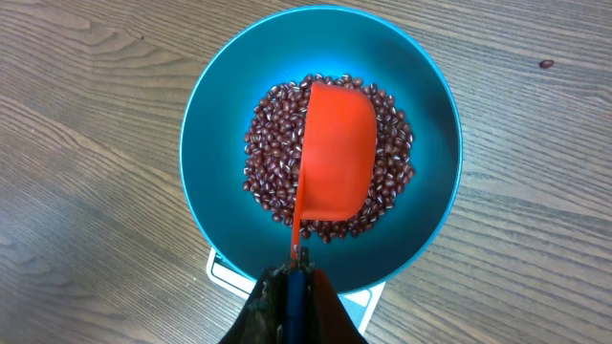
Input: how far away is the bowl at (206, 124) from the camera in this shot
A rough figure will do. Answer in a sentence.
Output: The distance from the camera to the bowl at (206, 124) is 212mm.
Input: Straight-line distance, the scoop at (335, 153) to the bowl at (206, 124)? A rough figure will do. Answer in a sentence.
Output: A string stretched from the scoop at (335, 153) to the bowl at (206, 124) would measure 124mm.
Input: Compute the depth of the scoop at (335, 153) in camera coordinates. A rough figure will do. Answer in a sentence.
Output: In this image, the depth of the scoop at (335, 153) is roughly 119mm.
Input: How far from the camera would you say point (491, 218) is? A rough figure will do. Answer in a sentence.
Output: Looking through the camera, point (491, 218) is about 244mm away.
Input: nearer the camera? point (105, 75) or point (497, 273)
Answer in a sentence.
Output: Of point (497, 273) and point (105, 75), the one nearer the lens is point (497, 273).
